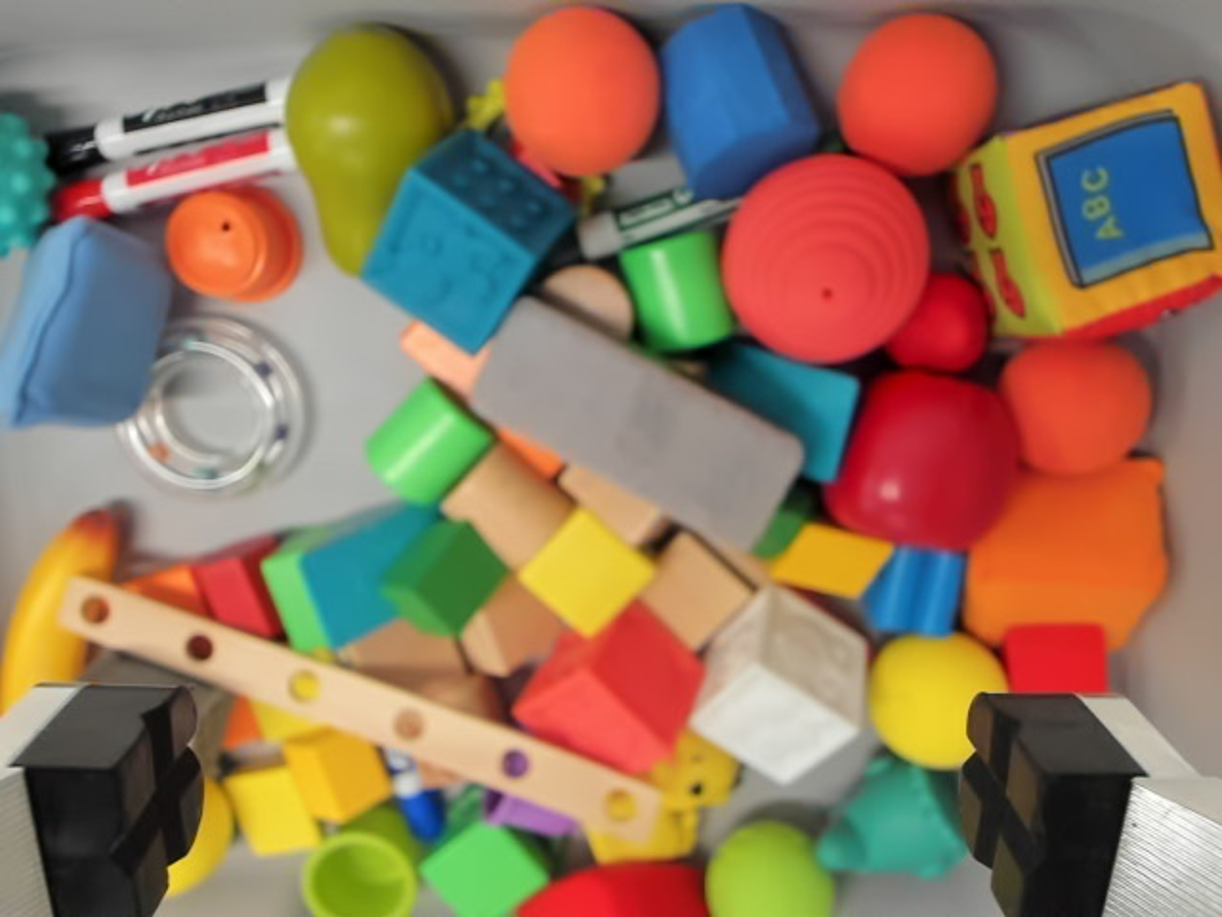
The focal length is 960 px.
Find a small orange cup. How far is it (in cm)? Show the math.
Pixel: (233, 243)
Opposite edges: (233, 186), (233, 300)
Size in the image = 300 − 186 = 114 px
Physical size ≈ 4.9 cm
Distance from the camera = focal length × physical size ÷ size in the image = 960 × 4.9 ÷ 114 = 41.3 cm
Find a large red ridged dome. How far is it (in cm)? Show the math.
Pixel: (825, 258)
Opposite edges: (826, 155), (826, 363)
Size in the image = 363 − 155 = 208 px
Physical size ≈ 7.9 cm
Distance from the camera = focal length × physical size ÷ size in the image = 960 × 7.9 ÷ 208 = 36.5 cm
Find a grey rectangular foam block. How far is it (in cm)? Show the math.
Pixel: (640, 421)
Opposite edges: (487, 344), (782, 502)
Size in the image = √((782 − 487)² + (502 − 344)²) = 335 px
Physical size ≈ 13.0 cm
Distance from the camera = focal length × physical size ÷ size in the image = 960 × 13.0 ÷ 335 = 37.3 cm
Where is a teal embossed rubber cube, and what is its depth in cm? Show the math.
Pixel: (463, 234)
Opposite edges: (408, 310), (516, 162)
Size in the image = √((516 − 408)² + (310 − 162)²) = 183 px
Physical size ≈ 7.3 cm
Distance from the camera = focal length × physical size ÷ size in the image = 960 × 7.3 ÷ 183 = 38.3 cm
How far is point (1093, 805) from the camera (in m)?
0.092
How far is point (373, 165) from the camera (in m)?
0.372
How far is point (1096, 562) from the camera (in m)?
0.428
